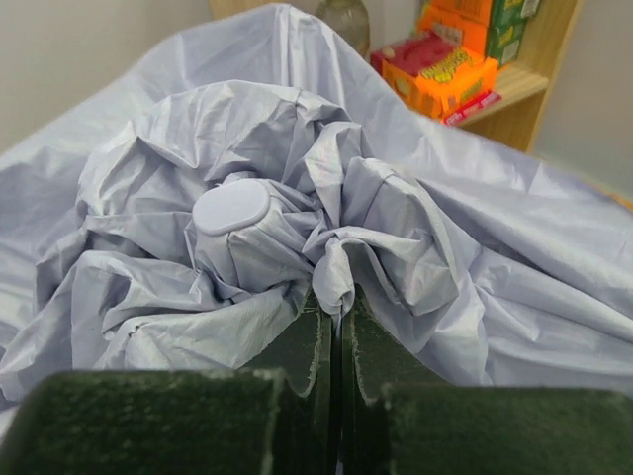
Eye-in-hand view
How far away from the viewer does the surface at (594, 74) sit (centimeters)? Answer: 65.7
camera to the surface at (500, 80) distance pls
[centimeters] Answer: 57.0
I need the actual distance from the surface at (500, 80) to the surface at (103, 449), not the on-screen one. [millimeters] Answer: 644
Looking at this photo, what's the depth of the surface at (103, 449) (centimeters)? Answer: 3.1
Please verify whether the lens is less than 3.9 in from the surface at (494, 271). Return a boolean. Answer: False
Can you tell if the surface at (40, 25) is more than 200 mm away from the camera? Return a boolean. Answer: True
